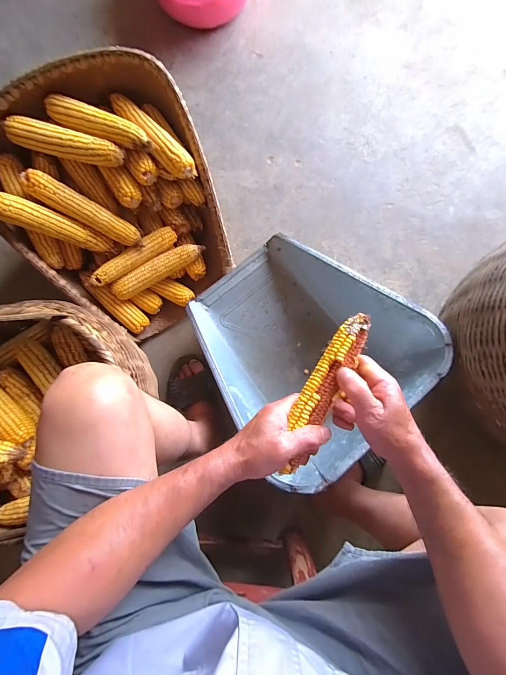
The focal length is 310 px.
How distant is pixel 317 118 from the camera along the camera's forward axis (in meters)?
0.906

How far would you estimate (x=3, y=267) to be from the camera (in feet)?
2.680

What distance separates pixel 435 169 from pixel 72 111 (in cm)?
91.5

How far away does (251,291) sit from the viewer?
76.0cm

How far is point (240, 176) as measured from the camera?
34.31 inches

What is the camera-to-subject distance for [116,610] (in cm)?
34.3

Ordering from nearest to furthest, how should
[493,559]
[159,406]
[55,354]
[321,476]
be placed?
[493,559], [159,406], [321,476], [55,354]

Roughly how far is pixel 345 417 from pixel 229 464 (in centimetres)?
14.6

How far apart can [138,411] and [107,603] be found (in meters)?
0.178

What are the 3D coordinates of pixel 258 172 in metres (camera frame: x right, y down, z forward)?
(0.016, -0.461, 0.878)

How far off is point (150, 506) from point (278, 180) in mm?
846

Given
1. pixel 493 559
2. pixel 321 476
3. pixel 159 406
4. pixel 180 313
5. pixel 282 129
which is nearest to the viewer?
pixel 493 559

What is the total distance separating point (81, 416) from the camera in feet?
1.069

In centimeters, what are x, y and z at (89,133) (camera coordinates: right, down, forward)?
(-31.0, -38.7, 59.5)

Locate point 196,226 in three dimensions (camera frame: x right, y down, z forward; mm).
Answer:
(-141, -273, 774)

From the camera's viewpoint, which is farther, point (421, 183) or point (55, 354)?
point (421, 183)

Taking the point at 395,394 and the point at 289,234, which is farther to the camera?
the point at 289,234

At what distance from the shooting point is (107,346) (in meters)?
0.524

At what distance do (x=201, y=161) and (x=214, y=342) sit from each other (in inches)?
15.27

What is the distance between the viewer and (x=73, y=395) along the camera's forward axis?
0.333m

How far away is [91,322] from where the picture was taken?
0.536 m

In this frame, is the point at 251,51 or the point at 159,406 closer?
the point at 159,406

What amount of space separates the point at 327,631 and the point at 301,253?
0.639m
